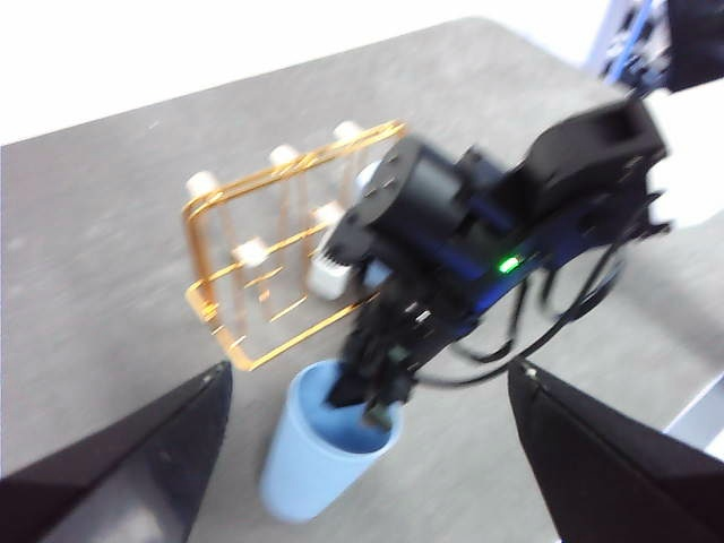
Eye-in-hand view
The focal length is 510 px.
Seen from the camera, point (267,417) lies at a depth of 479 mm.
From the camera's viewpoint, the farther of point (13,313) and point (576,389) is point (13,313).
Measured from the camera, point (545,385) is 112 mm away.
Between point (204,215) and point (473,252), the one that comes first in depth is point (473,252).
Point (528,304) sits 594 mm from the camera.
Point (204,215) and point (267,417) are 287 mm apart.
